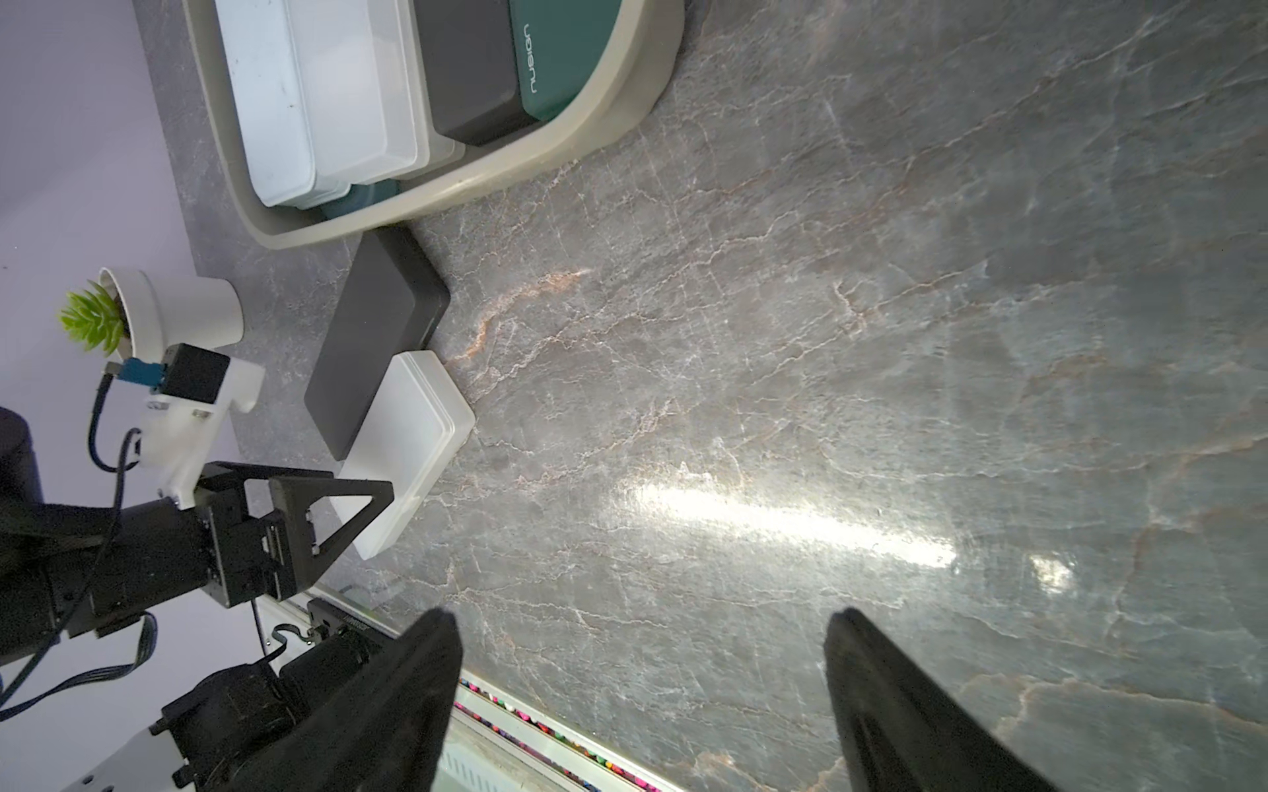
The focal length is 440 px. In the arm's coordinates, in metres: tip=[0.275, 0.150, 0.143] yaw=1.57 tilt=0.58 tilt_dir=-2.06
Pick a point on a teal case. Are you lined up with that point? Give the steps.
Teal case: at (561, 31)
Spot straight below the gripper: (780, 450)
Error right in the picture ≈ -0.096 m
Error up in the picture ≈ 0.170 m
Picture right, in the arm's axes = (cos(yaw), sin(yaw)) = (cos(1.57), sin(1.57)) = (0.001, 1.000)
Picture up, in the arm's axes = (-sin(yaw), cos(yaw)) = (-1.000, 0.001)
Move = error right · picture right + error up · picture up = -0.096 · (0.001, 1.000) + 0.170 · (-1.000, 0.001) = (-0.170, -0.096) m
Target = tip + move = (0.275, 0.150) + (-0.170, -0.096) = (0.105, 0.054) m
Distance to move = √((-0.170)² + (-0.096)²) = 0.195 m
Lined up (within 0.02 m)? 0.195 ≥ 0.02, so no
